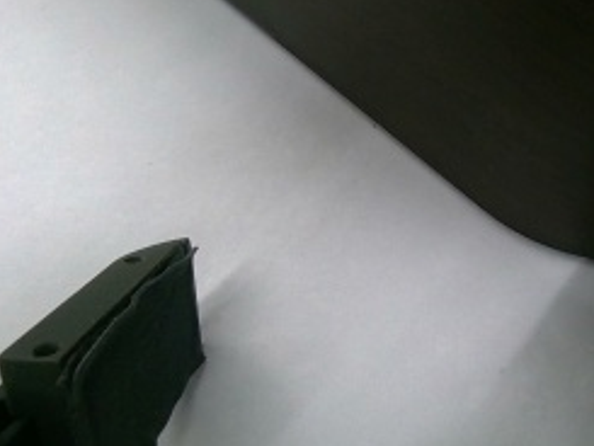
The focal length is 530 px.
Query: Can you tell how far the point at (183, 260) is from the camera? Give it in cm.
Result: Depth: 8.6 cm.
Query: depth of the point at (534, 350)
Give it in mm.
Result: The depth is 93 mm.
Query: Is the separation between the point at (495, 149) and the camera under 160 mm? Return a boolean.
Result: true
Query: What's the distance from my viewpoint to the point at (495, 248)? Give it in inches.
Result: About 4.0 in.
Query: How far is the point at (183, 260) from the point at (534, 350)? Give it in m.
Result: Just about 0.065 m.
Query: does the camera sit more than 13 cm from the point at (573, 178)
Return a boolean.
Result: false
